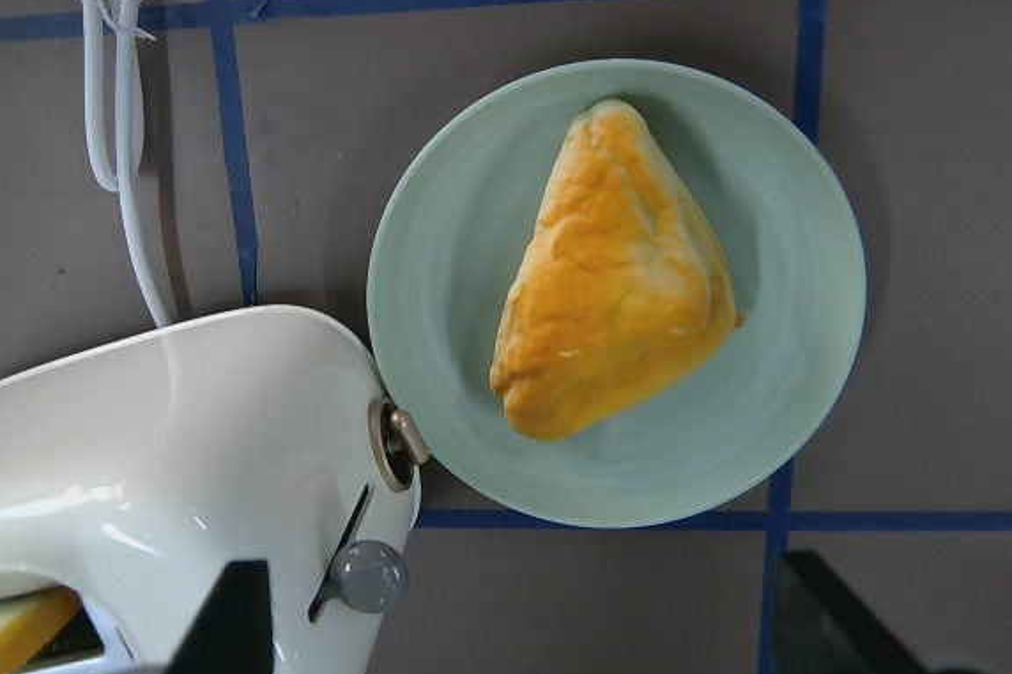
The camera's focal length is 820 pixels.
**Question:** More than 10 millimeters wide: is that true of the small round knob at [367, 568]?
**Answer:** yes

